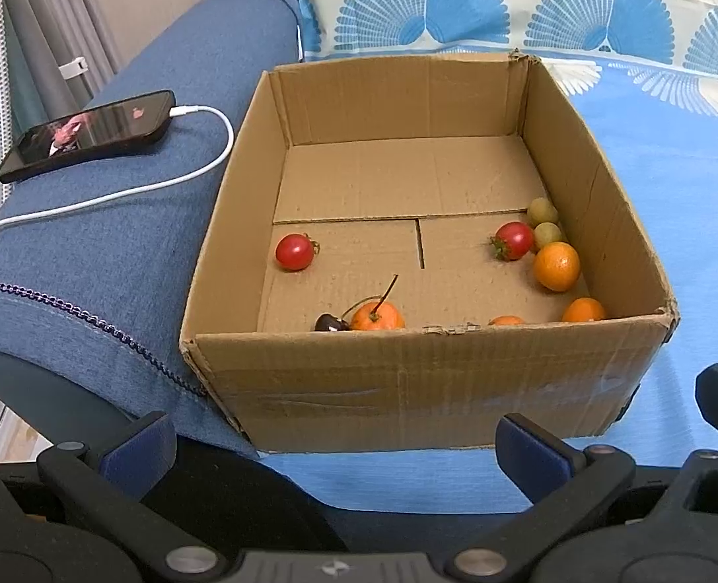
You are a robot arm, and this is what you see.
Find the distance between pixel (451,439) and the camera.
12.8 inches.
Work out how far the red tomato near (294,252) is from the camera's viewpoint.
16.0 inches.
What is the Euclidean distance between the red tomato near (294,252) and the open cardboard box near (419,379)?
7.1 inches.
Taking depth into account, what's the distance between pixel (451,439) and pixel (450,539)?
2.8 inches.
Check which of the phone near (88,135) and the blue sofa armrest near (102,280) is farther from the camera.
The phone.
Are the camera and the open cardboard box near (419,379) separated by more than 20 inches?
Nope.
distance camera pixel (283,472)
13.3 inches.
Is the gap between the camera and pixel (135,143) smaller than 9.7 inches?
Nope.
